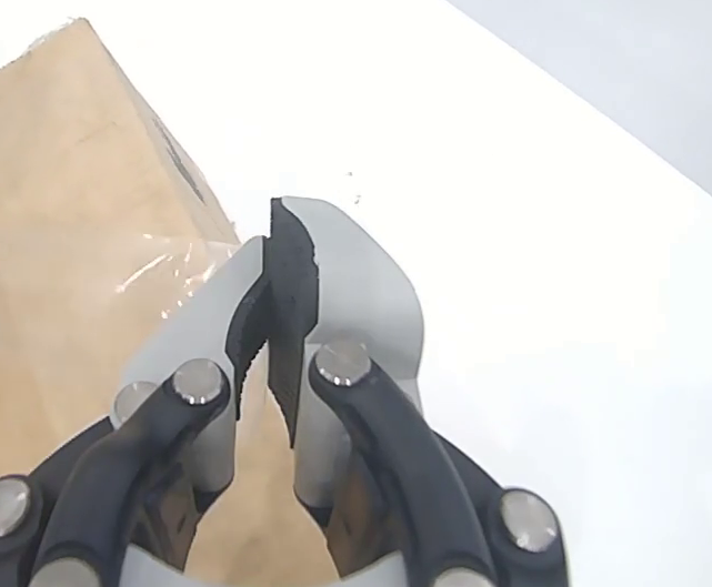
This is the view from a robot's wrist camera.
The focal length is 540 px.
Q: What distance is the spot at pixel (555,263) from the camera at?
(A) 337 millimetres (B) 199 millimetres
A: (A)
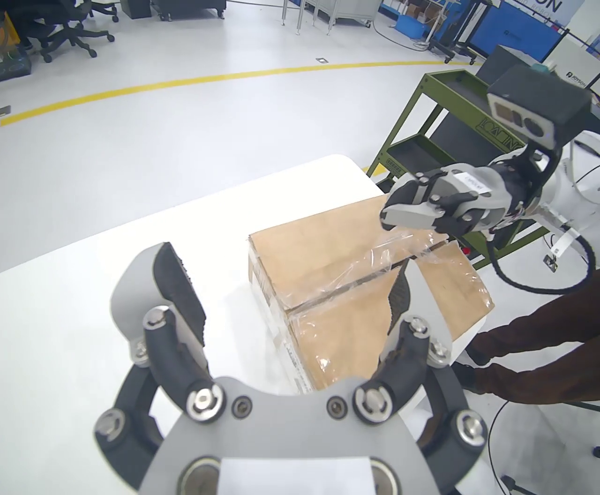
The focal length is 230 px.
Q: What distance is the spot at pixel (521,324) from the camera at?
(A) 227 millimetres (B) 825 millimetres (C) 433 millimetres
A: (B)
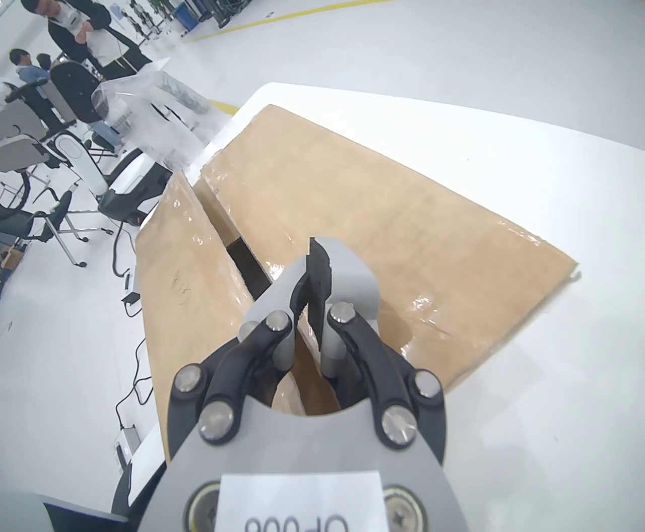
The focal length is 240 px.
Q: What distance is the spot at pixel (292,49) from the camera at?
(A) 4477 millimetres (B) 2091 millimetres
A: (B)
